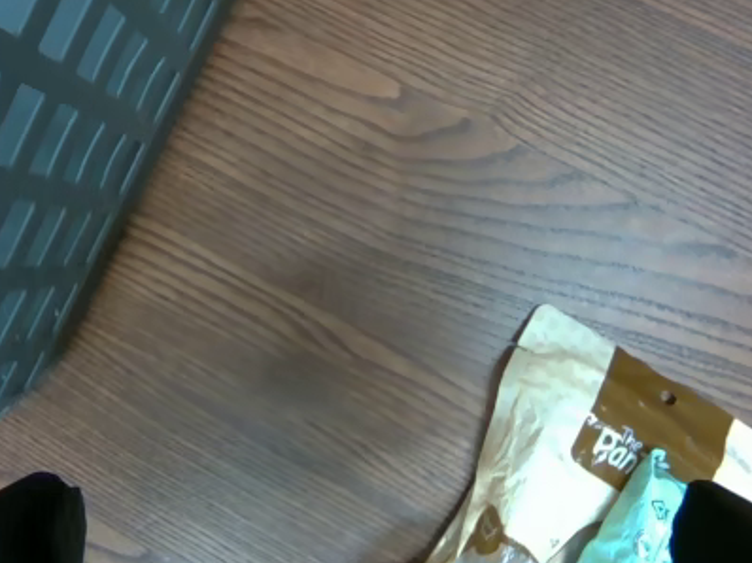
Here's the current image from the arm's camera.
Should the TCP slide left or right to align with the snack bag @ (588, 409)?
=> right
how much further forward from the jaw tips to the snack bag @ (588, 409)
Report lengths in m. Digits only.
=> 0.166
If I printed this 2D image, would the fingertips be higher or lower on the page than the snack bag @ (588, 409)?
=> lower
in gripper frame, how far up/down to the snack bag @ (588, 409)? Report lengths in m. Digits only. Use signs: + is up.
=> -0.103
